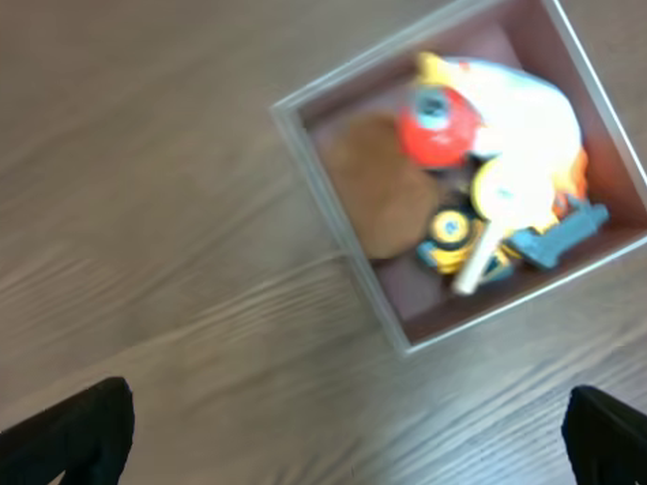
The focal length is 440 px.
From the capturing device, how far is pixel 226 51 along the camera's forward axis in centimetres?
39.1

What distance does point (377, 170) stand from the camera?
0.302 m

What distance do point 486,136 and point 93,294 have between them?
37.3cm

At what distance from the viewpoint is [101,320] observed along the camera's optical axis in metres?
0.428

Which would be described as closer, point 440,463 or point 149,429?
point 440,463

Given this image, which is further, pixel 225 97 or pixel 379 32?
pixel 225 97

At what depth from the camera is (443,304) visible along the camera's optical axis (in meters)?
0.370

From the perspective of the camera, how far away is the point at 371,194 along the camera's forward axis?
1.001 ft

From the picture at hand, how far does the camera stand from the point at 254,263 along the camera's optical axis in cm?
40.1

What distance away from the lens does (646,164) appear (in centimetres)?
34.3

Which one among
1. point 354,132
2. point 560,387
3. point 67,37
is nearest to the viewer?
point 354,132

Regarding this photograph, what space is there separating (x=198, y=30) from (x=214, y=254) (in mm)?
197

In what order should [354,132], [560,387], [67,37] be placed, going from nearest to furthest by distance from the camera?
[354,132]
[560,387]
[67,37]

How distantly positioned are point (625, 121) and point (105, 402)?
16.03 inches

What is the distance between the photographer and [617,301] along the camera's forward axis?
0.354 meters

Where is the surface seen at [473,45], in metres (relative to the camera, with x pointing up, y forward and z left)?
(0.162, 0.354, -0.123)

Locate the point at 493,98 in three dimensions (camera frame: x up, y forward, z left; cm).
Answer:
(10.2, 30.7, -12.2)

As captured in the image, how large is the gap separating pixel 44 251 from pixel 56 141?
0.104m

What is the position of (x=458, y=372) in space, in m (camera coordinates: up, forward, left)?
(-0.114, 0.380, -0.119)

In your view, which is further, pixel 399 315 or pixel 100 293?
pixel 100 293

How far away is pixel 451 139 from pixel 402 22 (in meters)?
0.139

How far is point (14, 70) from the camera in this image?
0.423 m

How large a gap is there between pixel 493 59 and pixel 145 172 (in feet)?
1.042
